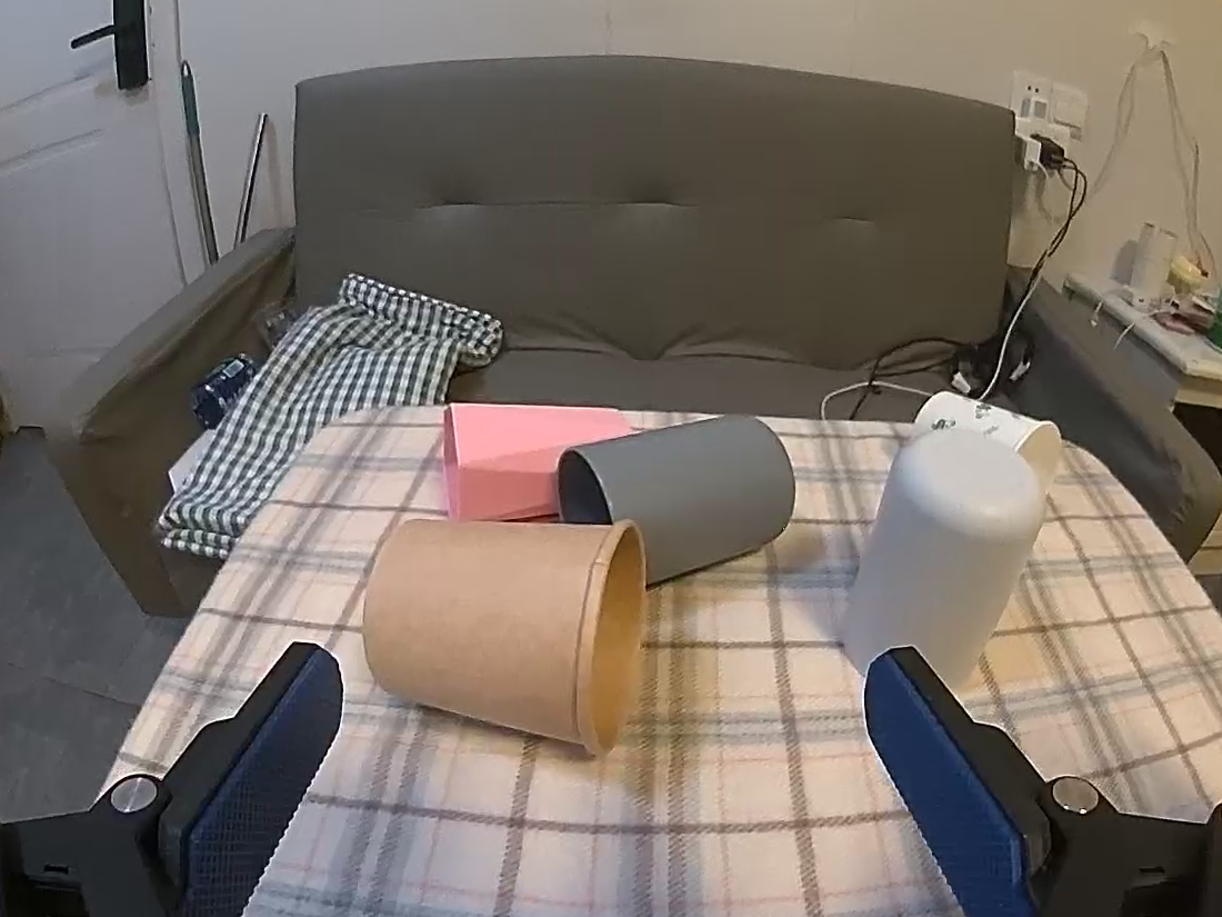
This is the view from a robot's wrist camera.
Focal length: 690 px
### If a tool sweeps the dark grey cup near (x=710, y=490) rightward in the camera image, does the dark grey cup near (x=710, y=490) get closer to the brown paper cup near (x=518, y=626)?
No

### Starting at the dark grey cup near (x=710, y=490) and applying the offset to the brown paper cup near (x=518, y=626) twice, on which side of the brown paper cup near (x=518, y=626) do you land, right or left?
Left

